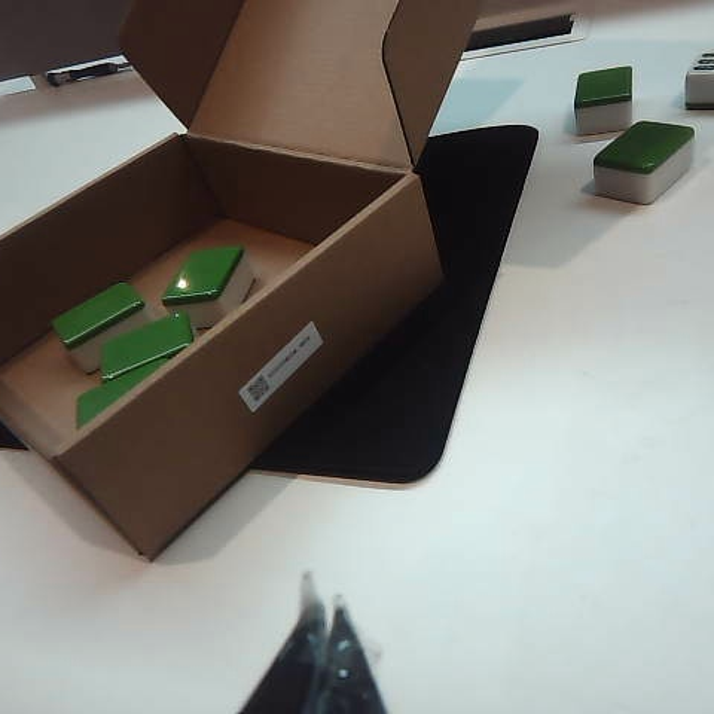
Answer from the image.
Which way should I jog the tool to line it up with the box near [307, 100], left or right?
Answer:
left
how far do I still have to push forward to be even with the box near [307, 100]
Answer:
32.5 cm.
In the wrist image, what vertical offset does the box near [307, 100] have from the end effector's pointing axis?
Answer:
0.7 cm up.
